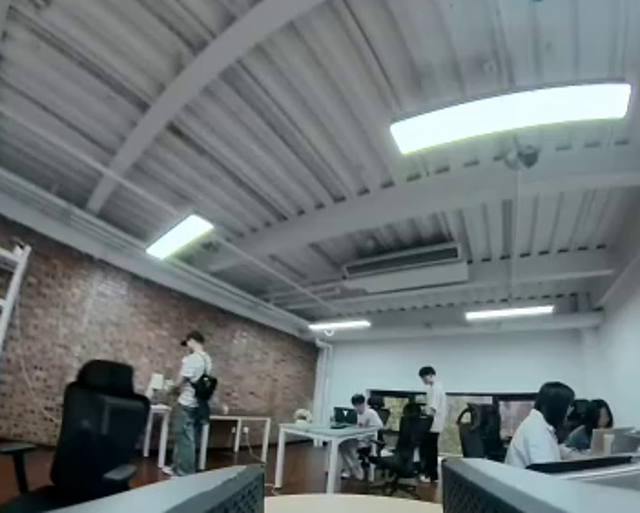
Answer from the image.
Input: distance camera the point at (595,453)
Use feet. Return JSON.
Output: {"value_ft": 3.1}
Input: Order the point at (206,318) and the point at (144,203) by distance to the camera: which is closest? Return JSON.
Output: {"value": "point at (144,203)"}
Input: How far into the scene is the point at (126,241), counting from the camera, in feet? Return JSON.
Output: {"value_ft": 10.3}
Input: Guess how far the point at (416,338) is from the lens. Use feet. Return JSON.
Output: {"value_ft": 16.4}
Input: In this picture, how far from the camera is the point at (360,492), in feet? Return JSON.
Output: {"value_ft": 7.9}
